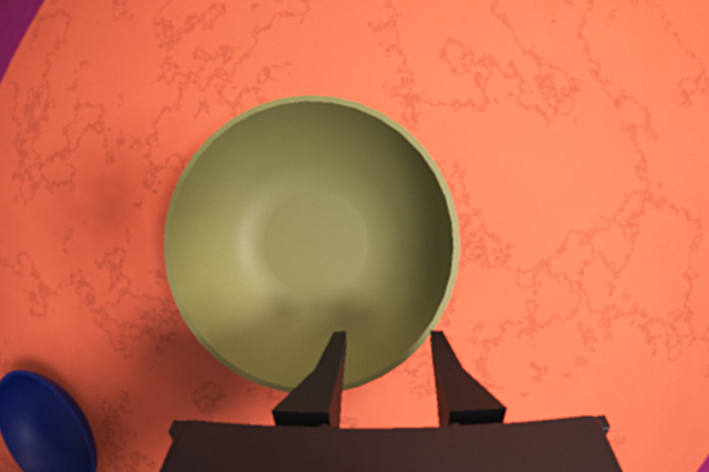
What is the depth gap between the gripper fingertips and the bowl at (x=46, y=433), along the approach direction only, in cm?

1.4

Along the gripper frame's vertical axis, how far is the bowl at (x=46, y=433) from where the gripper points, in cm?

down by 11.2

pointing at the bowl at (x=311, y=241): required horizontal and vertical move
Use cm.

left by 4.0, up by 1.1

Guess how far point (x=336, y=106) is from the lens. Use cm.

17.0

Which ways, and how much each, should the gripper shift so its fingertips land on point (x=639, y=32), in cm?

right by 16.8, up by 14.3, forward by 13.0

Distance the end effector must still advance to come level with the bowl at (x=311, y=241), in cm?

6.8

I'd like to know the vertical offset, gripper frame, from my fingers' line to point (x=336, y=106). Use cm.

up by 8.1

